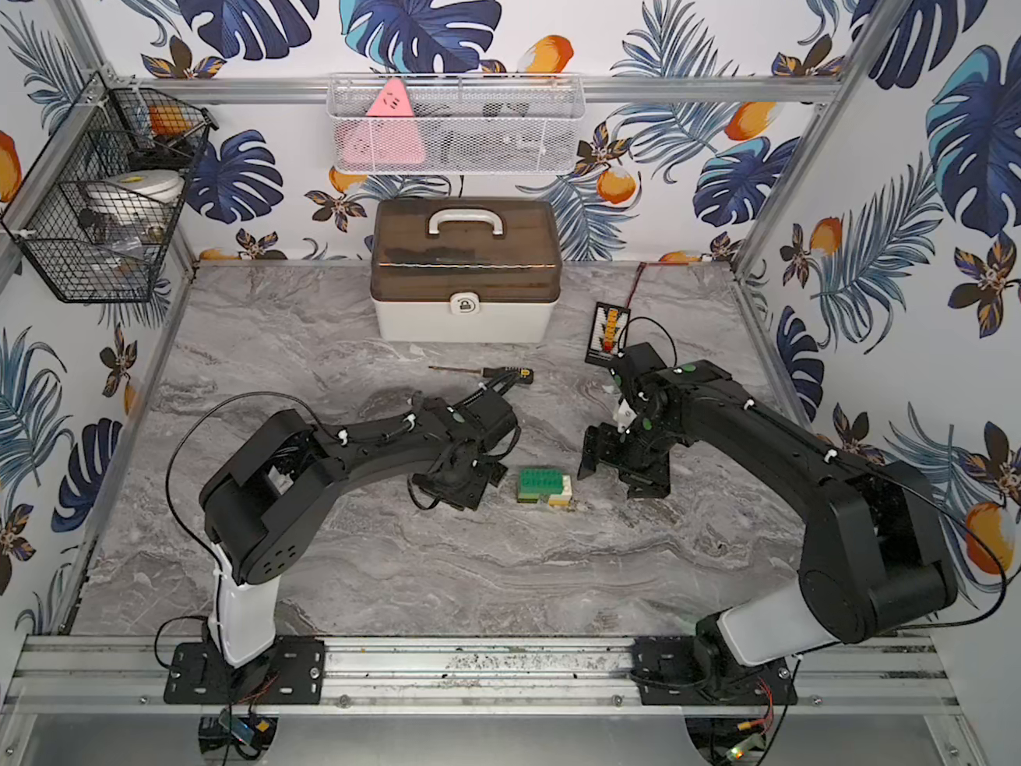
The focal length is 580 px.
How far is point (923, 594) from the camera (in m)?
0.452
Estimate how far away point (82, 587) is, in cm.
84.9
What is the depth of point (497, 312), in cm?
101.2
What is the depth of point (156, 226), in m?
0.861
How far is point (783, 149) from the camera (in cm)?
105.0
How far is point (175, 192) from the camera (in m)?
0.844
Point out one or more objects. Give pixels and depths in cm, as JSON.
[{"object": "black wire basket", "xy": [98, 218], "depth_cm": 95.6}, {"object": "brown lid storage box", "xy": [442, 270], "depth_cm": 94.5}, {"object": "white wire shelf basket", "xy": [461, 124], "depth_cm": 95.4}, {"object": "pink triangle sign", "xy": [389, 128], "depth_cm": 94.6}, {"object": "white object in basket", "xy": [149, 189], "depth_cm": 81.6}]
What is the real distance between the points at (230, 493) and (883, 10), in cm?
108.4
